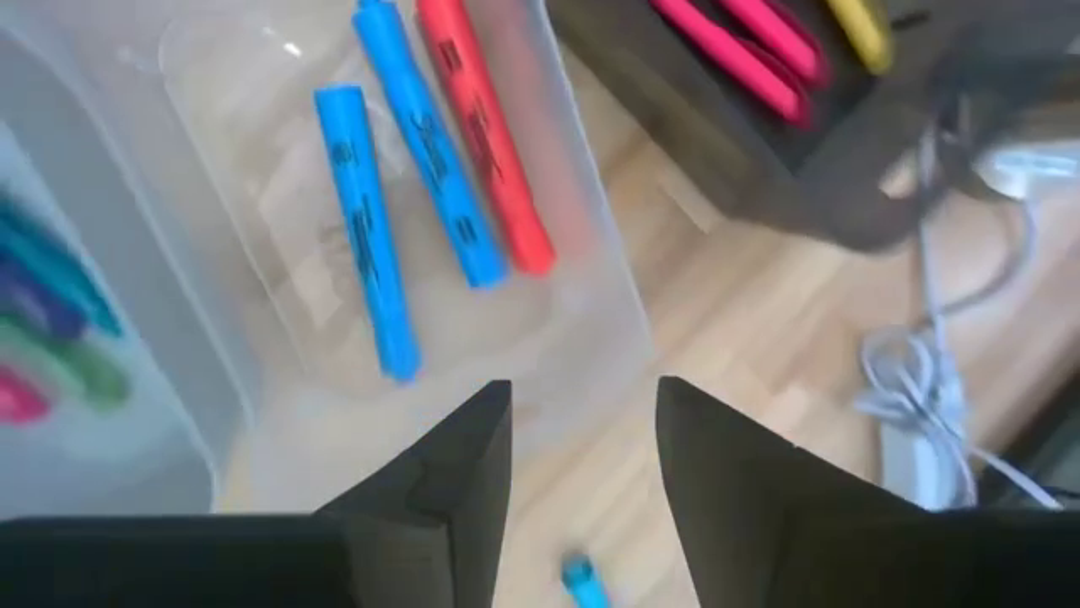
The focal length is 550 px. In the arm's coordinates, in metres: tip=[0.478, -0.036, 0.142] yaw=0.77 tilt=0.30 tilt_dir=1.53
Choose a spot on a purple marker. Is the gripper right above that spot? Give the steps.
Purple marker: at (46, 313)
Spot straight below the gripper: (486, 300)
Error right in the image ~ -0.172 m
Error up in the image ~ 0.001 m
Image right, in the arm's axes = (cos(yaw), sin(yaw)) = (cos(0.77), sin(0.77)) = (0.718, 0.696)
Image up, in the arm's axes = (-sin(yaw), cos(yaw)) = (-0.696, 0.718)
Move = error right * image right + error up * image up = -0.172 * (0.718, 0.696) + 0.001 * (-0.696, 0.718) = (-0.124, -0.119) m
Goal = tip + move = (0.478, -0.036) + (-0.124, -0.119) = (0.354, -0.155) m
Distance to move = sqrt((-0.124)**2 + (-0.119)**2) = 0.172 m
Lined up (within 0.02 m)? 0.172 >= 0.02, so no
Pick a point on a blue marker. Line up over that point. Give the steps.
Blue marker: at (383, 53)
Spot straight below the gripper: (486, 300)
Error right in the image ~ -0.041 m
Error up in the image ~ 0.100 m
Image right, in the arm's axes = (cos(yaw), sin(yaw)) = (cos(0.77), sin(0.77)) = (0.718, 0.696)
Image up, in the arm's axes = (-sin(yaw), cos(yaw)) = (-0.696, 0.718)
Move = error right * image right + error up * image up = -0.041 * (0.718, 0.696) + 0.100 * (-0.696, 0.718) = (-0.099, 0.043) m
Goal = tip + move = (0.478, -0.036) + (-0.099, 0.043) = (0.379, 0.007) m
Distance to move = sqrt((-0.099)**2 + 0.043**2) = 0.108 m
Lined up before the move (within 0.02 m)? 0.108 >= 0.02, so no
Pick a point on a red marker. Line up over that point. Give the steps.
Red marker: at (456, 51)
Spot straight below the gripper: (486, 300)
Error right in the image ~ -0.013 m
Error up in the image ~ 0.102 m
Image right, in the arm's axes = (cos(yaw), sin(yaw)) = (cos(0.77), sin(0.77)) = (0.718, 0.696)
Image up, in the arm's axes = (-sin(yaw), cos(yaw)) = (-0.696, 0.718)
Move = error right * image right + error up * image up = -0.013 * (0.718, 0.696) + 0.102 * (-0.696, 0.718) = (-0.080, 0.064) m
Goal = tip + move = (0.478, -0.036) + (-0.080, 0.064) = (0.398, 0.028) m
Distance to move = sqrt((-0.080)**2 + 0.064**2) = 0.102 m
Lined up before the move (within 0.02 m)? 0.102 >= 0.02, so no
